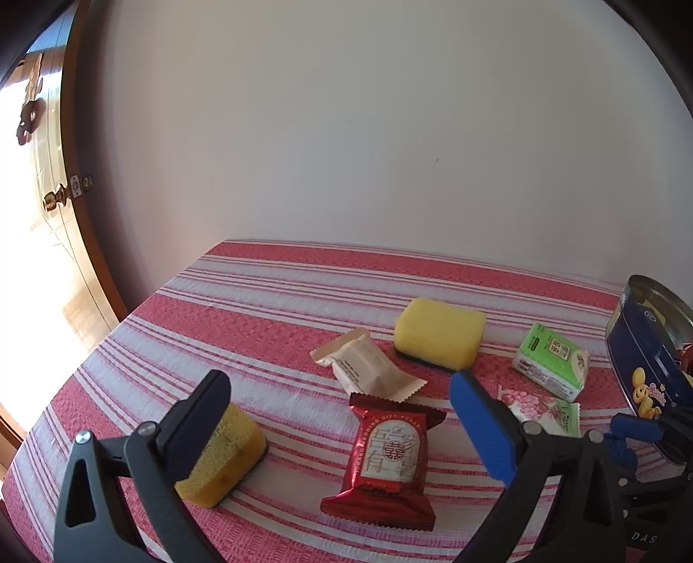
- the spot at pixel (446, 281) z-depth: 0.309 m.
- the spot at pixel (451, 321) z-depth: 0.196 m.
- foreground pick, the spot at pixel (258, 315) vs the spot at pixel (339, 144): The spot at pixel (258, 315).
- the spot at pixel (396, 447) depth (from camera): 0.120 m.
